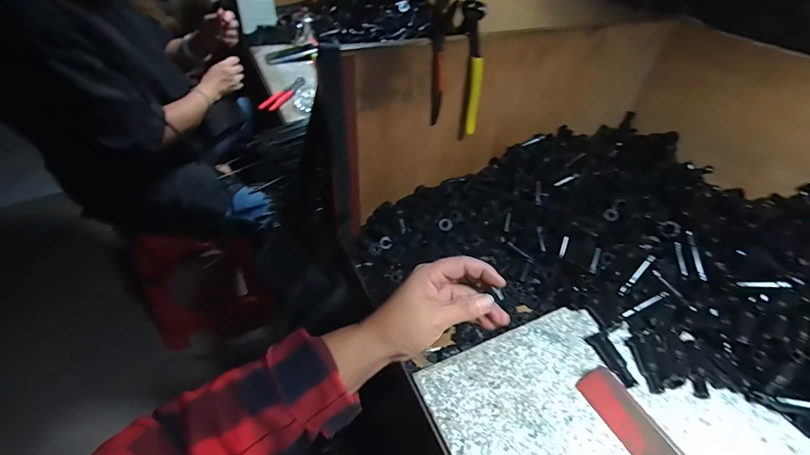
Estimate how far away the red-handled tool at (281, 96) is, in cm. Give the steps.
Edge pixels: (260, 110), (303, 78)
Physical size across the view ≈ 13.9 cm
Size in the image = sqrt((303 - 260)^2 + (110 - 78)^2) = 54 px
Focal length ≈ 370 px
Depth = focal length * physical size / size in the image = 370 * 13.9 / 54 = 95.2 cm
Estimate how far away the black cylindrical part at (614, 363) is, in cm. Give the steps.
Edge pixels: (592, 334), (635, 385)
Physical size across the view ≈ 7.8 cm
Size in the image = sqrt((635 - 592)^2 + (385 - 334)^2) = 67 px
Depth = focal length * physical size / size in the image = 370 * 7.8 / 67 = 43.1 cm
